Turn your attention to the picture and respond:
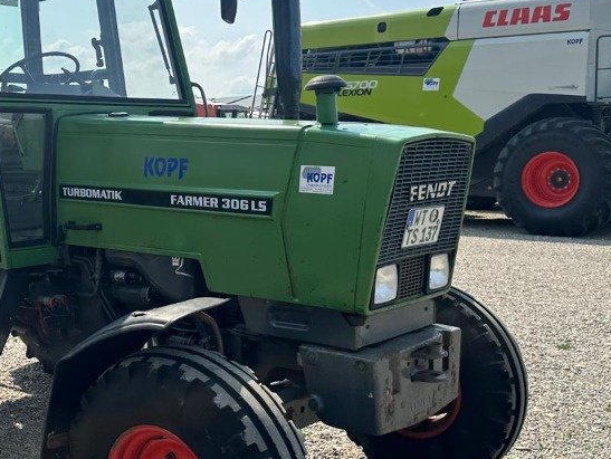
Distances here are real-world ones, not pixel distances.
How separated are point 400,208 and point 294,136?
1.39 ft

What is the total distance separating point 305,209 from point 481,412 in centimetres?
124

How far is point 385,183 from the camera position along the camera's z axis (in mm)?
2805

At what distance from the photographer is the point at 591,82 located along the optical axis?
37.4 feet

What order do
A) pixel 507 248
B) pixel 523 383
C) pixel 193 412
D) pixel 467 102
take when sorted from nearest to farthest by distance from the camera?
pixel 193 412 → pixel 523 383 → pixel 507 248 → pixel 467 102

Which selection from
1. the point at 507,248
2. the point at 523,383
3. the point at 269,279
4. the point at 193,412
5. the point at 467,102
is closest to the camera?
the point at 193,412

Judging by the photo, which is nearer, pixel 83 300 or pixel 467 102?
pixel 83 300

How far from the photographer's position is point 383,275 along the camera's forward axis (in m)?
2.93

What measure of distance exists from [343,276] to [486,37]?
9.88 meters

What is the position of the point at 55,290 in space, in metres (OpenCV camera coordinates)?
(-1.07, 0.26, 3.63)

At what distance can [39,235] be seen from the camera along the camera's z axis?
3.53 metres

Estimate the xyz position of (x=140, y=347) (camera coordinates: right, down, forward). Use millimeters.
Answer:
(-591, 425, 3080)

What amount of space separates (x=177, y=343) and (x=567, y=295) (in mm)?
5410

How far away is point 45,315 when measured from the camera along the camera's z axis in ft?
11.9

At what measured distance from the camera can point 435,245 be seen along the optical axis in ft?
10.5

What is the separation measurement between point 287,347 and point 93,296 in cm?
91

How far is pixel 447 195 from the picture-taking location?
126 inches

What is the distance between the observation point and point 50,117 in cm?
348

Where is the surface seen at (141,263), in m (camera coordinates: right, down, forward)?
(-0.64, 0.13, 3.35)

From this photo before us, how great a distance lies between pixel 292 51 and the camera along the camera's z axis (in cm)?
320

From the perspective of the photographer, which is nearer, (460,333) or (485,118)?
(460,333)

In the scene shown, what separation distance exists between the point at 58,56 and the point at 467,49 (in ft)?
30.4

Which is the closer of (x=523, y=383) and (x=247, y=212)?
(x=247, y=212)
